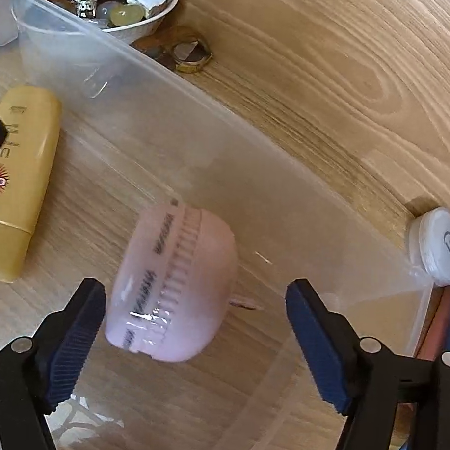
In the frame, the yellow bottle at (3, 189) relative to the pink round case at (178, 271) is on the left.
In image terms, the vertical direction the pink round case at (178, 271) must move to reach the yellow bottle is up.
